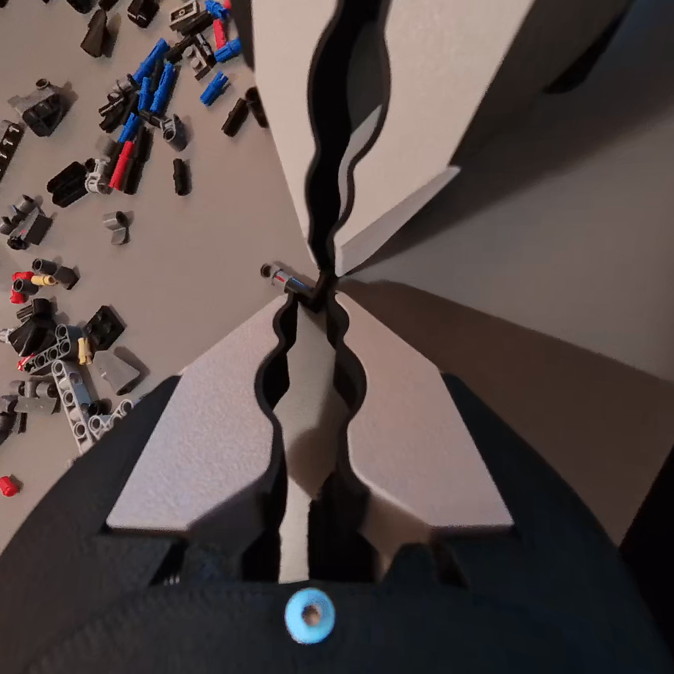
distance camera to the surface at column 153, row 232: 18.2 cm
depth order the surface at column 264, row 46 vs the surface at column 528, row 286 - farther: the surface at column 528, row 286
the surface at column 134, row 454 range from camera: 7.3 cm
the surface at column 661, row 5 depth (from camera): 13.6 cm
